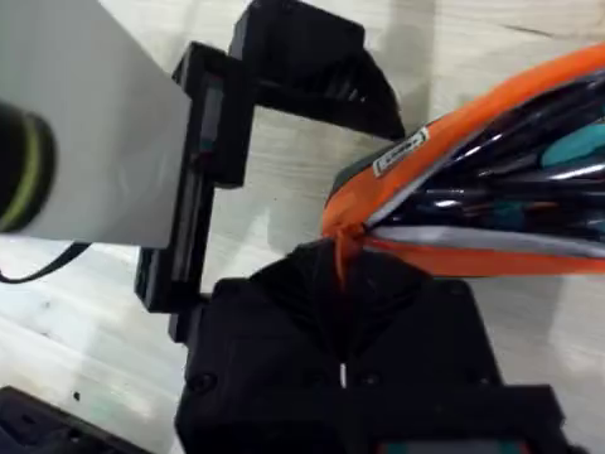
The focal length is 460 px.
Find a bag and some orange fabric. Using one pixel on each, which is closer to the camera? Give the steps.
Bag: at (530, 130), depth ≈ 25.4 cm
Orange fabric: at (367, 191), depth ≈ 22.7 cm
Comparison: 22.7 < 25.4
Closer: orange fabric
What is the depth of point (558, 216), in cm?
25.2
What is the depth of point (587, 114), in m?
0.253
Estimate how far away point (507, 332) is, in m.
0.298
